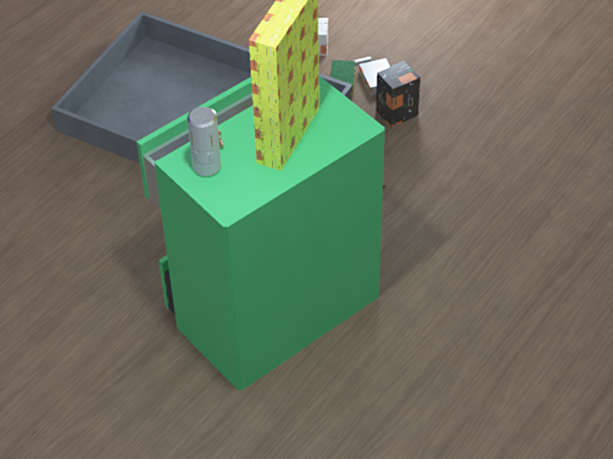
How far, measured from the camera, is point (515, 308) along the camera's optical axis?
305.1cm

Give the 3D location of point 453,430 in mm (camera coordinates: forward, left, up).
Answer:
(2849, -295, -404)

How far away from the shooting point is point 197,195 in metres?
2.590

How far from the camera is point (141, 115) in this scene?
3.460m

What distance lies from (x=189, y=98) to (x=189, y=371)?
821 millimetres

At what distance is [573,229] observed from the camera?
125.91 inches

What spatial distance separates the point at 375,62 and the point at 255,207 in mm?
1071

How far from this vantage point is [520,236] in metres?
3.186

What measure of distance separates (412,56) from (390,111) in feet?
0.858

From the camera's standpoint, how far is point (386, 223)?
3.219 metres

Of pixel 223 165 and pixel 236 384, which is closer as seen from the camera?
pixel 223 165

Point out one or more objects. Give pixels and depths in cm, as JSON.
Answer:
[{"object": "box", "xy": [397, 94], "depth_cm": 334.8}]

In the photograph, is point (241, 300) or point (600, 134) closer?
point (241, 300)

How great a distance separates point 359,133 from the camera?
2689mm

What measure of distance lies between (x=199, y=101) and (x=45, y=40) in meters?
0.473

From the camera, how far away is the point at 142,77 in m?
3.548

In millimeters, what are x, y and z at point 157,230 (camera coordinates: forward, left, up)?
(3214, 337, -3)

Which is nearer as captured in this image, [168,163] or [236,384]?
[168,163]
